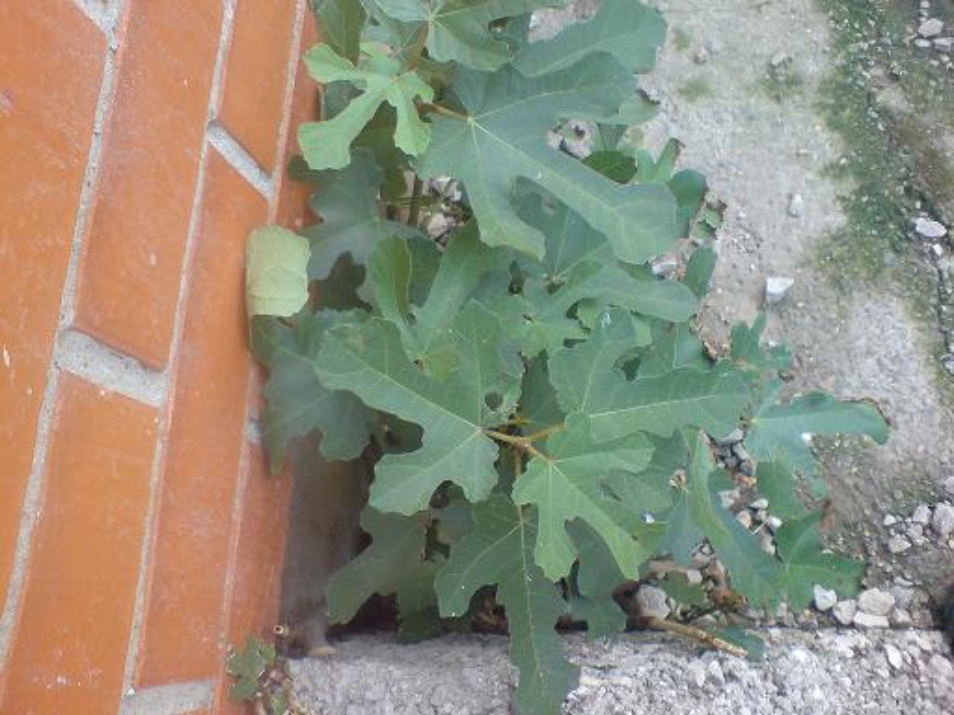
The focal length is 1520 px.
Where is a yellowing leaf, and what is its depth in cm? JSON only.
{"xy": [276, 272], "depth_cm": 75.5}
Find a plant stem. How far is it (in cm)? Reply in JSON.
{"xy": [695, 635], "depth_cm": 87.0}
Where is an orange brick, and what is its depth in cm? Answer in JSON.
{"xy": [202, 445], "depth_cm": 70.7}
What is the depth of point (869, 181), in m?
1.138
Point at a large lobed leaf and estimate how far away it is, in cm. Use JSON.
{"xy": [530, 157], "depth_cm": 77.7}
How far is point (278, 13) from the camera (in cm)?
78.5
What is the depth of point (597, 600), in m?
0.841
